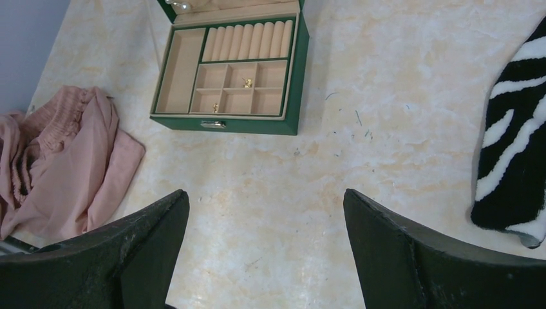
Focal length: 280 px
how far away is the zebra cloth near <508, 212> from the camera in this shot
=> about 0.286 meters
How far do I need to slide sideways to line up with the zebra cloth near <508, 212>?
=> right: 0.249 meters
